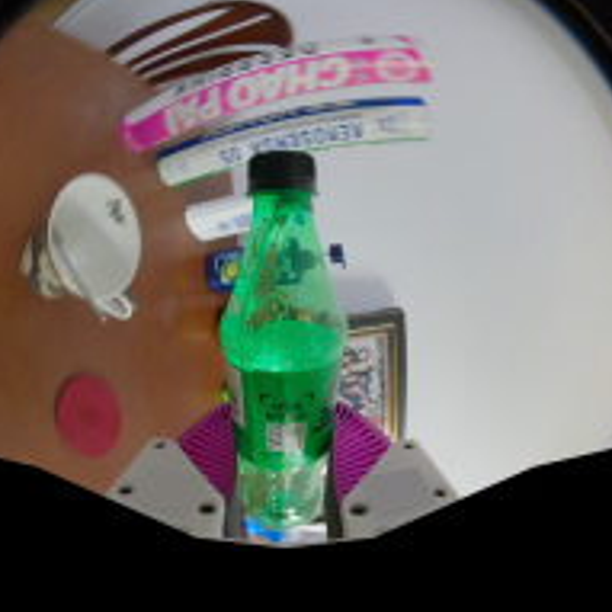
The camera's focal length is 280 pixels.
Pixel x=379, y=113 lies at roughly 0.28 m from the camera.
For pixel x=366, y=289 versus pixel x=123, y=174, the deeper object is pixel x=366, y=289.
The 3D distance between pixel x=379, y=113 and pixel x=475, y=363 comes to 0.60 m.
In this photo, of pixel x=475, y=363 and pixel x=110, y=389, the one closer to the camera is pixel x=110, y=389.
In camera coordinates, pixel x=354, y=475 has a depth of 0.09 m.
The picture puts pixel x=411, y=312 at a depth of 0.61 m.
